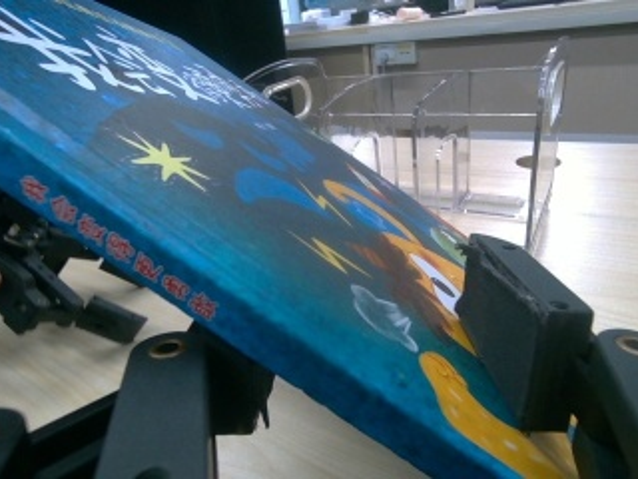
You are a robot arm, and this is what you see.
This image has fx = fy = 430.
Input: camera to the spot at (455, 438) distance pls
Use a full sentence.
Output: The depth of the spot at (455, 438) is 6.5 centimetres.
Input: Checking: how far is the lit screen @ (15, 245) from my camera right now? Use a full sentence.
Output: I can't tell, because I don't see any lit screen.
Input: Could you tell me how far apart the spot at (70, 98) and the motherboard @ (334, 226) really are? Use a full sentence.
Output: I'd need a view that shows the motherboard, and this one doesn't.
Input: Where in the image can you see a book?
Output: (212, 200)
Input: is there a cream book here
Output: no
